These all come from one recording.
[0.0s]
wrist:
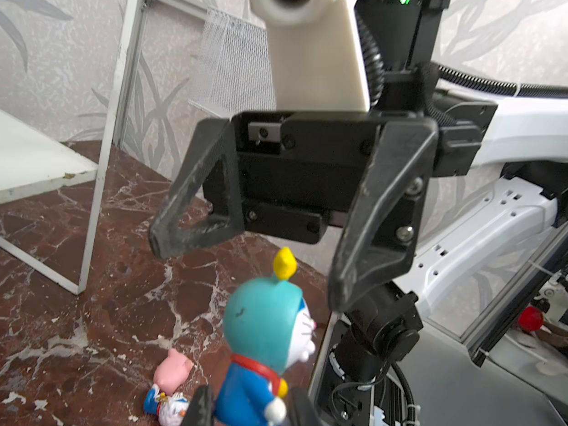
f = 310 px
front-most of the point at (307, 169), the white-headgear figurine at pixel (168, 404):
The point at (307, 169)
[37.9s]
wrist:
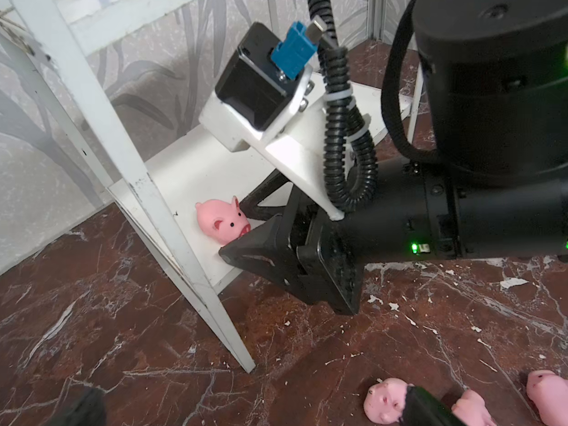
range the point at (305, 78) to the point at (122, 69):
52.5 cm
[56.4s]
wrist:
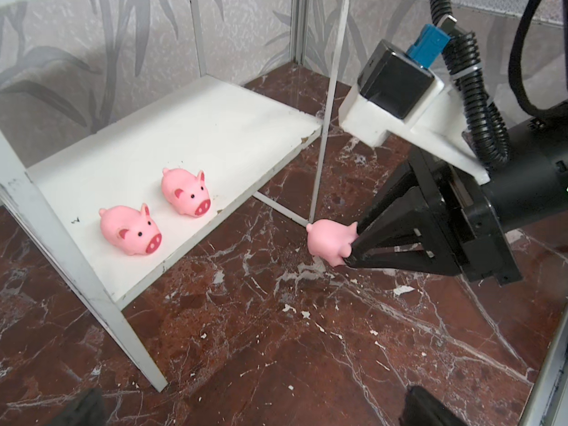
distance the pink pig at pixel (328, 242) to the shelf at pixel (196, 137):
18.4 cm
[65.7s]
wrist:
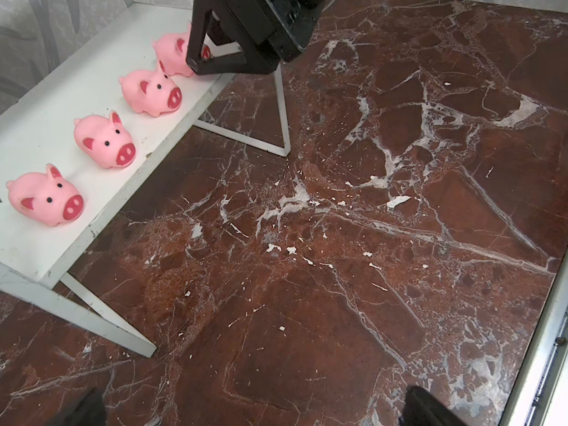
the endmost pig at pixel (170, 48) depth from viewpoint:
25.1 cm
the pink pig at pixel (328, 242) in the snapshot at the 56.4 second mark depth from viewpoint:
25.8 cm
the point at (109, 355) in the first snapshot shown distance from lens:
31.3 cm
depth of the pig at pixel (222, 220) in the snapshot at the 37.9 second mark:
24.0 cm
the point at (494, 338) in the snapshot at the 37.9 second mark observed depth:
33.7 cm
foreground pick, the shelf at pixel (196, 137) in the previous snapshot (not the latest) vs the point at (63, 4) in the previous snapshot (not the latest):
The shelf at pixel (196, 137) in the previous snapshot (not the latest)
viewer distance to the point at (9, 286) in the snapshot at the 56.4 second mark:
37.8 cm
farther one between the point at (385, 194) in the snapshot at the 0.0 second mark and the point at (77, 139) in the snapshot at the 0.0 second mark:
The point at (77, 139) in the snapshot at the 0.0 second mark
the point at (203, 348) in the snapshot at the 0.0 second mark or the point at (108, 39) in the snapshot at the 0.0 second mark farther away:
The point at (108, 39) in the snapshot at the 0.0 second mark
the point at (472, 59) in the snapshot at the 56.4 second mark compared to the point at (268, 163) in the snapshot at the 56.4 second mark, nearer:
The point at (472, 59) in the snapshot at the 56.4 second mark
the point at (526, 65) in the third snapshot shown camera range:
62.1 cm
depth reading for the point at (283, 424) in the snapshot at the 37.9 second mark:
30.6 cm
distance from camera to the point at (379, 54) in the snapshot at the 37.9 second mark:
77.5 cm
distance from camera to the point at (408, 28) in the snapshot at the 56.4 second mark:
72.1 cm
